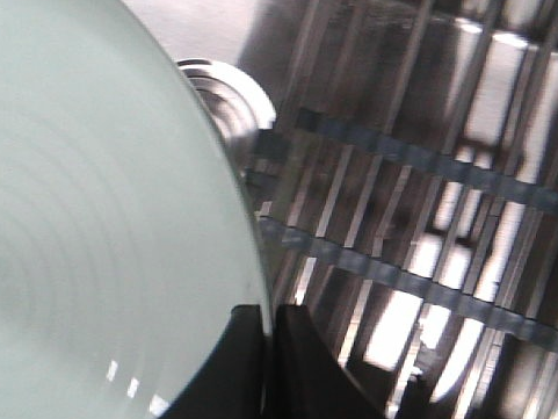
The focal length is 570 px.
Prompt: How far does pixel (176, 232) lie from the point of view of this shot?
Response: 14.5 cm

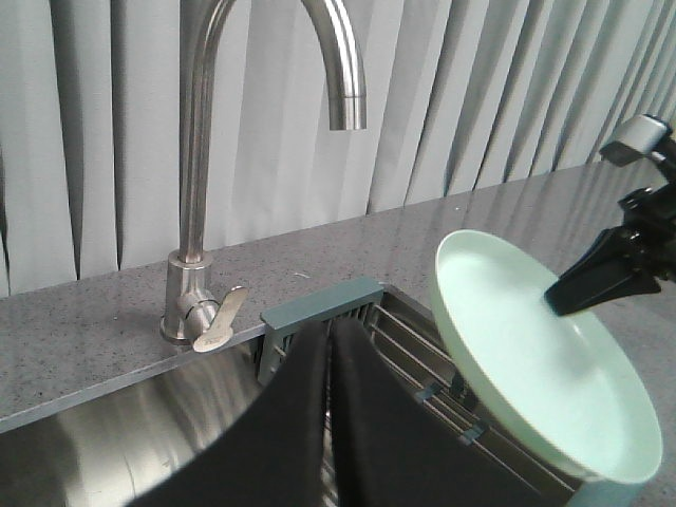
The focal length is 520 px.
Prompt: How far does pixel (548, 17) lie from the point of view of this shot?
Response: 102.9 cm

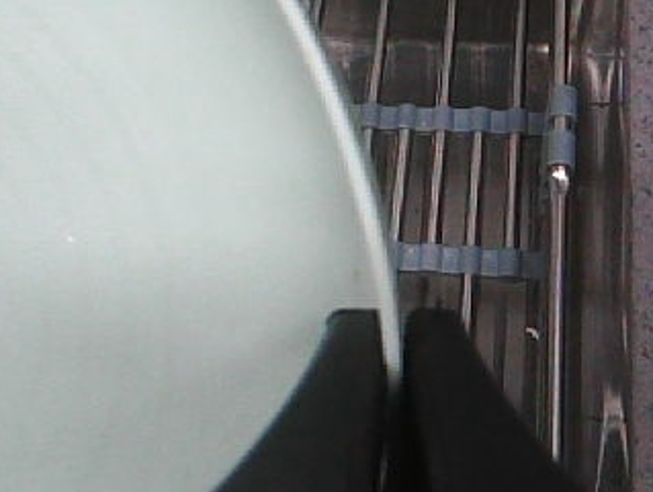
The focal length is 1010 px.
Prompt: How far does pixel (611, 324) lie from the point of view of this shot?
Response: 37.1 cm

